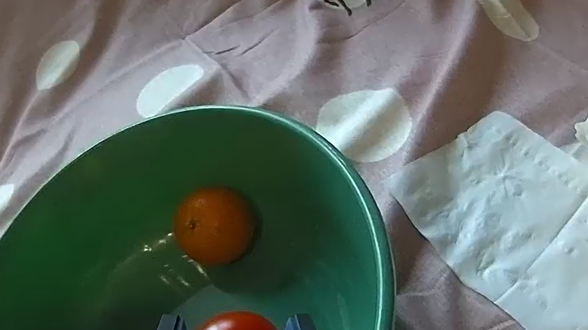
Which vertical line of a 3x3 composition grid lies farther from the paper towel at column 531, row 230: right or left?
left
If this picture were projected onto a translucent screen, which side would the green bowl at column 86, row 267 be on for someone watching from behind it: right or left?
right
